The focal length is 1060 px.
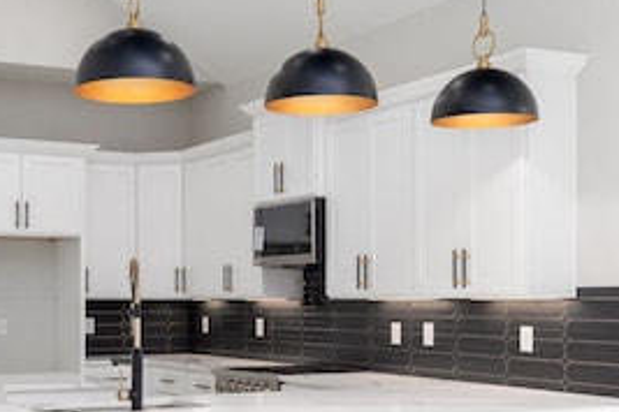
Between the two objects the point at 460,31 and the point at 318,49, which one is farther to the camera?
the point at 460,31

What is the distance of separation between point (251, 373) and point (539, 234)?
1886 millimetres

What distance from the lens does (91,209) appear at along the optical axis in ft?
24.0

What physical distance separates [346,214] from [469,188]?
931 mm

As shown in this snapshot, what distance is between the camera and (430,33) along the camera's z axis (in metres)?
5.84

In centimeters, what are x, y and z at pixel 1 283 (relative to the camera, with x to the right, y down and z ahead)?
(-220, 55, 733)

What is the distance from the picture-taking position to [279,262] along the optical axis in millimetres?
6100

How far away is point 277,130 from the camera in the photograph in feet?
20.3

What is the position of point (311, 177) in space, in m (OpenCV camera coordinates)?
(0.01, -0.16, 5.92)

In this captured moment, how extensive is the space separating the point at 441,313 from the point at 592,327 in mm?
1025

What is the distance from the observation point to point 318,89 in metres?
3.76

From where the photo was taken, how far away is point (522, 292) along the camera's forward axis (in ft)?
15.5

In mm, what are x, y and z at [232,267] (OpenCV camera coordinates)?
(-499, 399, 6851)

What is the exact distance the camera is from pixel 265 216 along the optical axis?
6.28 metres

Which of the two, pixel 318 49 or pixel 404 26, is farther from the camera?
pixel 404 26

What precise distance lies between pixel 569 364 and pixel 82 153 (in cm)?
368

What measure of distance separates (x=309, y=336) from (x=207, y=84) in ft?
7.05

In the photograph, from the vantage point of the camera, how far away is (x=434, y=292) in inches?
203

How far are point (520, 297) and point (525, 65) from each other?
1.00 meters

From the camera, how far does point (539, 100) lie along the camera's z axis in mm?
4828
